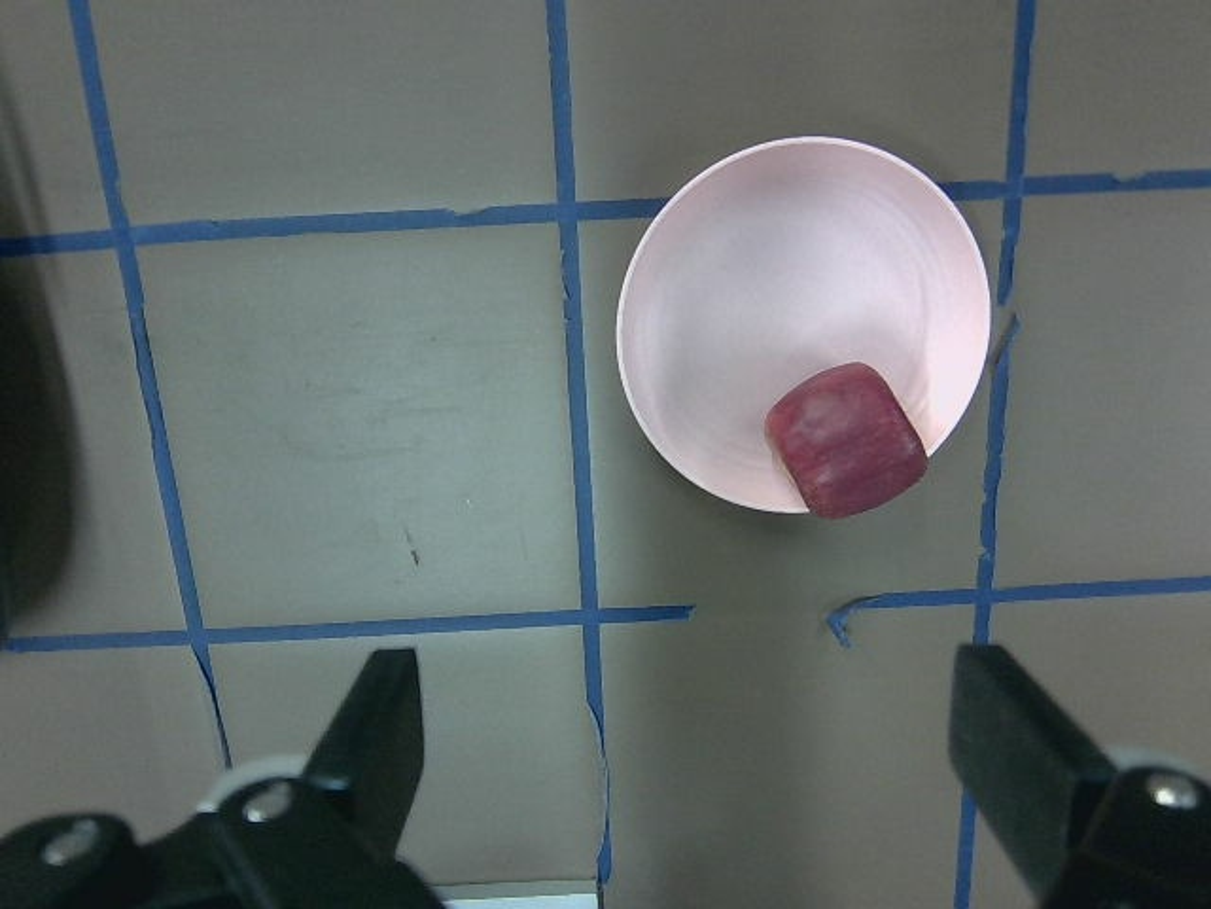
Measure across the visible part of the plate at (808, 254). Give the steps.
Real size: about 19.5 cm
Edge pixels: (626, 396), (973, 240)
Size in the image = sqrt((973 - 626)^2 + (396 - 240)^2) = 380 px
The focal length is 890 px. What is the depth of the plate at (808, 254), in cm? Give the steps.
Distance from the camera = focal length * real size / size in the image = 890 * 19.5 / 380 = 45.7 cm
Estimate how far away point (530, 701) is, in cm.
55.0
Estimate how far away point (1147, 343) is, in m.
0.497
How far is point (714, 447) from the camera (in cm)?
49.3
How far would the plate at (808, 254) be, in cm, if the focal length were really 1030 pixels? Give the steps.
Distance from the camera = focal length * real size / size in the image = 1030 * 19.5 / 380 = 52.9 cm
